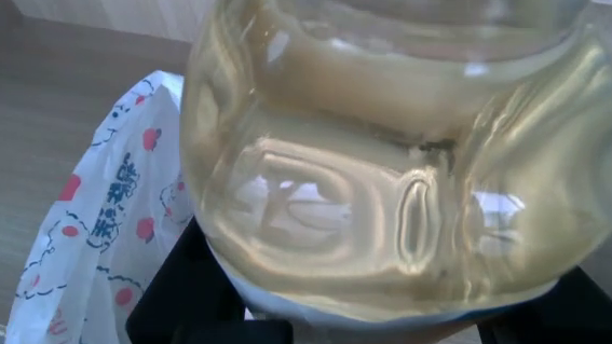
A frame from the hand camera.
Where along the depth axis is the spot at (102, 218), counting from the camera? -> 34.5 centimetres
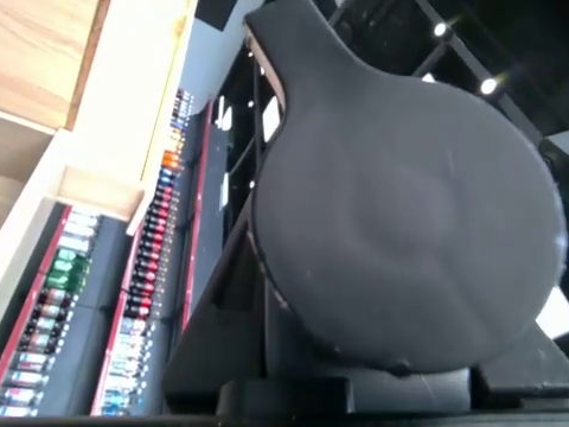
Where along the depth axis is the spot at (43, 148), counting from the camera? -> 75.1 centimetres
